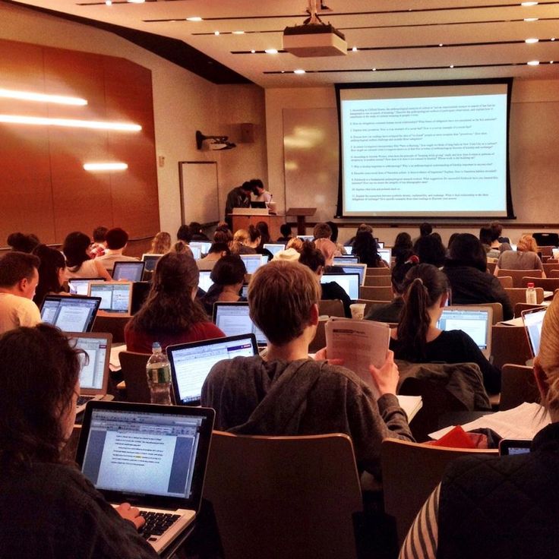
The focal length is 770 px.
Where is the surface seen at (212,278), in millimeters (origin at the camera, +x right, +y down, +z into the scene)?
(-424, -7, 4863)

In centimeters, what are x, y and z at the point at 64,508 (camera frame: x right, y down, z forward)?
(-39, 42, 141)

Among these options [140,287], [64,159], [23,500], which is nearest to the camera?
[23,500]

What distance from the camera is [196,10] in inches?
336

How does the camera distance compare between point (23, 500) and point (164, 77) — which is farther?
point (164, 77)

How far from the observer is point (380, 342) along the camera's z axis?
8.68ft

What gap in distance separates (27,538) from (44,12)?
32.5ft

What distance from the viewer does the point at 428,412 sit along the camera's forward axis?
3432 mm

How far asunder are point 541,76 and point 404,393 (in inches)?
486

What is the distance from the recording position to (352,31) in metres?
9.83

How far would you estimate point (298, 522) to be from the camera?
2268 mm

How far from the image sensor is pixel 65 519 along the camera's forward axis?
1400 millimetres

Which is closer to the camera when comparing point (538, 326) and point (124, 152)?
point (538, 326)

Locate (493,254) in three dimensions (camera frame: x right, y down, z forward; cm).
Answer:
(263, -31, 948)

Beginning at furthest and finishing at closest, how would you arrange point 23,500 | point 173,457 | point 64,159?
1. point 64,159
2. point 173,457
3. point 23,500

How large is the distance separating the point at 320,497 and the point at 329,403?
27cm

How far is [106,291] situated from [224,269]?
151 centimetres

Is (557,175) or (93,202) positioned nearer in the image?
(93,202)

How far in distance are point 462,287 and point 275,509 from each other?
11.7ft

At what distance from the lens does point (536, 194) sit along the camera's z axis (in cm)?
1473

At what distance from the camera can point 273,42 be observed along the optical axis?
34.8 ft

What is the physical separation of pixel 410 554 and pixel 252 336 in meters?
2.03

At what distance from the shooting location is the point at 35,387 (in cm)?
149
